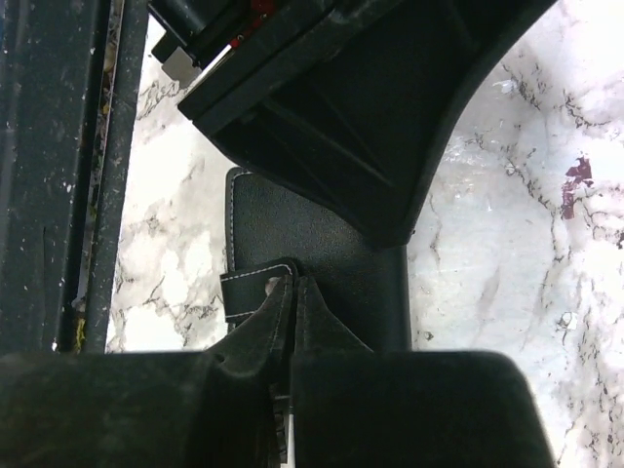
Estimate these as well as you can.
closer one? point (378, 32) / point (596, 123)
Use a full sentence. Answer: When point (378, 32) and point (596, 123) are compared by distance to the camera, the closer is point (378, 32).
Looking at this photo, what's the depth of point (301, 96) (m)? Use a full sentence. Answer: The range from the camera to point (301, 96) is 0.087 m.
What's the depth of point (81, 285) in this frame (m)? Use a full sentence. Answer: Along the camera's viewing axis, point (81, 285) is 0.220 m out.
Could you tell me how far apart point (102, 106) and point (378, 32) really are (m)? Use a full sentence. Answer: Between point (102, 106) and point (378, 32), the distance is 0.195 m.
